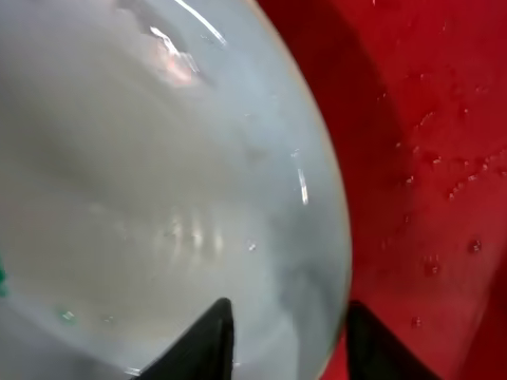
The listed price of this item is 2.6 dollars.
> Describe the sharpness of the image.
somewhat blurry
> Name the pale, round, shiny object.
a plate
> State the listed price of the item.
The listed price is 2.6 dollars.
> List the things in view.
white plate, wet red surface, black gripper fingers
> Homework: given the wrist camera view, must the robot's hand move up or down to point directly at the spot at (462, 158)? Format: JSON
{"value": "up"}
